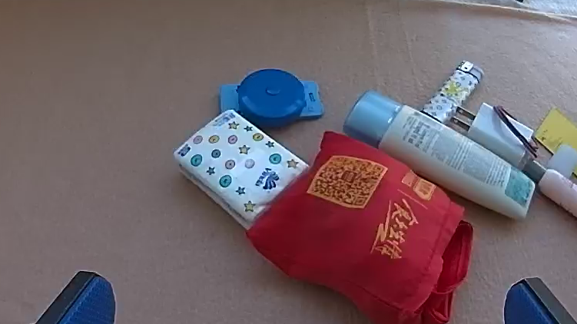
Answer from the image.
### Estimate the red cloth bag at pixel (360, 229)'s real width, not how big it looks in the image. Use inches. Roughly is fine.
5

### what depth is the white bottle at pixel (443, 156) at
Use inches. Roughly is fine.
12

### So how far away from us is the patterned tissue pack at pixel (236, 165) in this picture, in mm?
294

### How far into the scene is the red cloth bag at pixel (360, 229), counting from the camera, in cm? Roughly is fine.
25

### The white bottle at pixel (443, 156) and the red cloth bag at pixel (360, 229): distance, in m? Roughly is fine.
0.09

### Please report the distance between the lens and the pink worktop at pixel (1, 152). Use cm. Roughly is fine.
32

